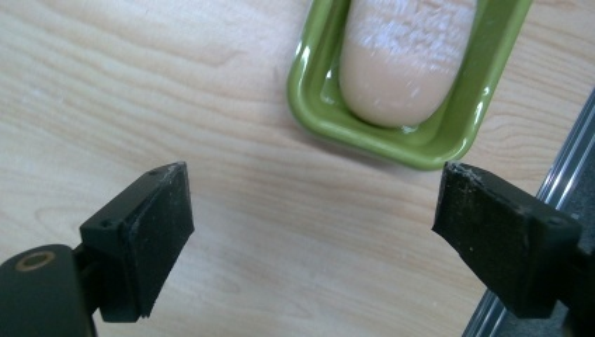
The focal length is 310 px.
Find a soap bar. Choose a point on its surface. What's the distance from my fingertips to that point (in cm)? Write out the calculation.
Where the fingertips would meet: pixel (321, 186), depth ~ 11.2 cm
Soap bar: pixel (406, 40), depth ~ 13.3 cm
Forward = object depth - fingertip depth = 13.3 - 11.2 = 2.1 cm
Right of the fingertips ~ 3.9 cm
Down from the fingertips ~ -6.3 cm
Straight-line distance = sqrt(forward**2 + right**2 + down**2) = sqrt(2.1**2 + 3.9**2 + (-6.3)**2) = 7.7 cm
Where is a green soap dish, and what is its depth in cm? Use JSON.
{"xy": [430, 143], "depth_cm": 15.7}
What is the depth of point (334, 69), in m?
0.148
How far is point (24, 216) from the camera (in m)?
0.175
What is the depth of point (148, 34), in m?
0.160
